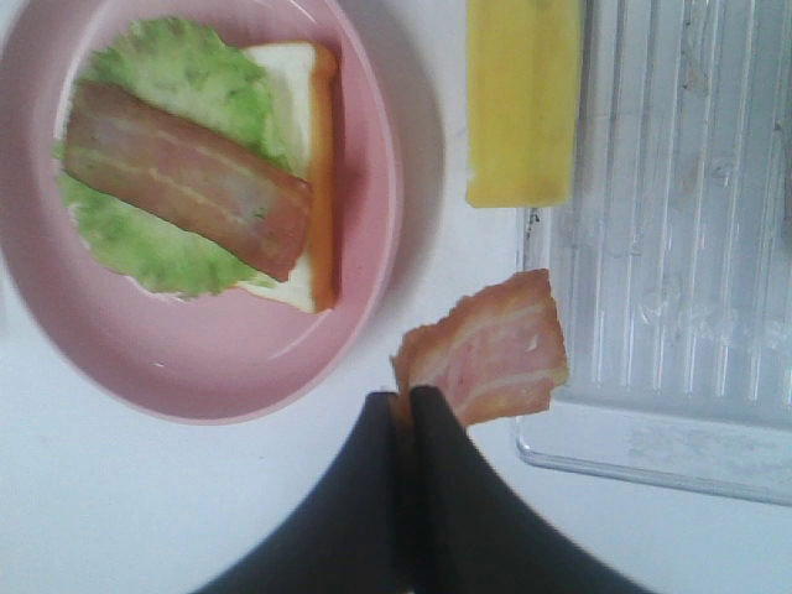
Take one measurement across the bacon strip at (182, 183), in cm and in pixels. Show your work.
True span ≈ 4.4 cm
Endpoints: (165, 218), (208, 130)
Apparent span = √((208 − 165)² + (218 − 130)²) = 98 px
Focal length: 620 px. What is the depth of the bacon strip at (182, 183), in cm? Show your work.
Depth = focal length × true span / apparent span = 620 × 4.4 / 98 = 27.8 cm
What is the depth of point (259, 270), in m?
0.249
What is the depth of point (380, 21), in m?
0.257
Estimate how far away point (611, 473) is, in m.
0.257
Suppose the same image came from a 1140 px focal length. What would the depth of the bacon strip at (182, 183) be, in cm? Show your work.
Depth = focal length × true span / apparent span = 1140 × 4.4 / 98 = 51.2 cm
